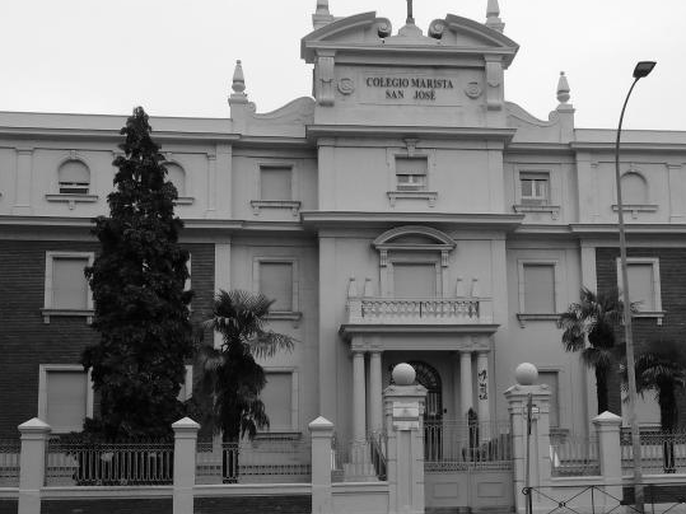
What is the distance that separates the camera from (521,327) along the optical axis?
34921 millimetres

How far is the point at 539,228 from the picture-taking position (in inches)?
1392

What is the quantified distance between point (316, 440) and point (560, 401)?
13.1 meters

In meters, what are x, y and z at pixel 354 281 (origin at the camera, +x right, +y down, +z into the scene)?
(0.33, 0.72, 33.99)

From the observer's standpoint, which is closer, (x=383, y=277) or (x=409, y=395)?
(x=409, y=395)

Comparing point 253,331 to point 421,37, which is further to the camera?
point 421,37

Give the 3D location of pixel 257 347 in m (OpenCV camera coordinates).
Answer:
(-2.00, 2.14, 27.74)

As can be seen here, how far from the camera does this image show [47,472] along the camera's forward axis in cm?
2373

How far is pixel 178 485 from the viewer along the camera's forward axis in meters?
23.4

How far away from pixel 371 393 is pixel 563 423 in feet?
20.4

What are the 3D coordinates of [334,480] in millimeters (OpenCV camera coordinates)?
(-179, 4560, 24037)

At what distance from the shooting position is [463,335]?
32480mm

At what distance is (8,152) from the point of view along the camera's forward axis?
3518cm

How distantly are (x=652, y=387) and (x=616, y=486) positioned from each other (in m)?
7.28

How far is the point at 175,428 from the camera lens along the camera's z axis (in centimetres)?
2324

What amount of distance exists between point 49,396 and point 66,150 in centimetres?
727

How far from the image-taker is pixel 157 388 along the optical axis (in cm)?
2584

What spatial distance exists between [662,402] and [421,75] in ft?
39.4

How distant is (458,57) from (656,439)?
14.5 metres

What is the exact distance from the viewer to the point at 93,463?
2362 cm
